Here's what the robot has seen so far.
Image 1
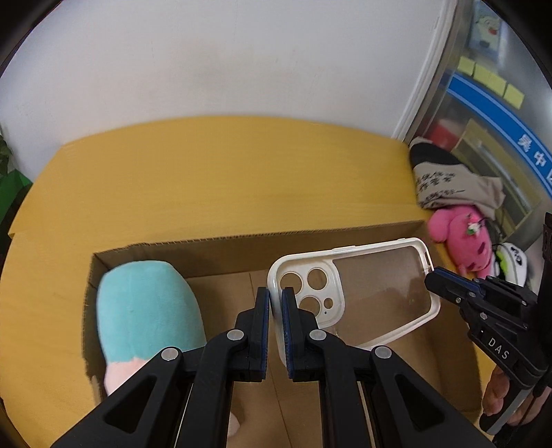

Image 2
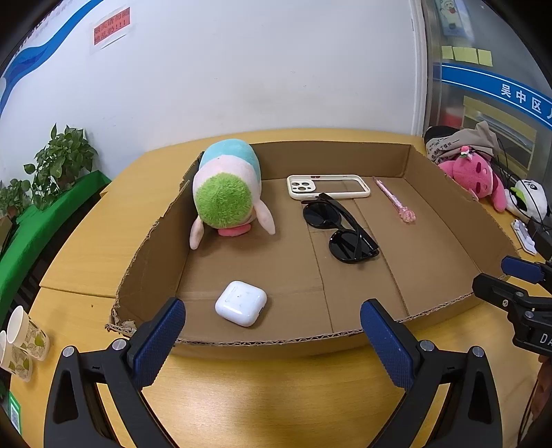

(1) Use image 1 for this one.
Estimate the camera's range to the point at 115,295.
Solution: Roughly 120 mm.
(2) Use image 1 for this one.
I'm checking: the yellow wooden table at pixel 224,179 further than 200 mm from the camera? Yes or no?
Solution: Yes.
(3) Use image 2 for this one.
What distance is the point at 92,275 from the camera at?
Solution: Roughly 250 mm.
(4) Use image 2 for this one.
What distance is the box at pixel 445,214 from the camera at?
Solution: Roughly 276 mm.
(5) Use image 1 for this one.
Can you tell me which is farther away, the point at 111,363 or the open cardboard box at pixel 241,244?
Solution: The open cardboard box at pixel 241,244.
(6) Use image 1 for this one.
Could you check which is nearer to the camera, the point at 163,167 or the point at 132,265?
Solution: The point at 132,265.
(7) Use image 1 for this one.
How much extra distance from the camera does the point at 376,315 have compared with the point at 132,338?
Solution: Roughly 30 mm.
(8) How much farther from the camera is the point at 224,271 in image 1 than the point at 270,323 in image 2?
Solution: 60 mm.
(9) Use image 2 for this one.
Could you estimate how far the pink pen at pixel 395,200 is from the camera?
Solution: Roughly 314 mm.
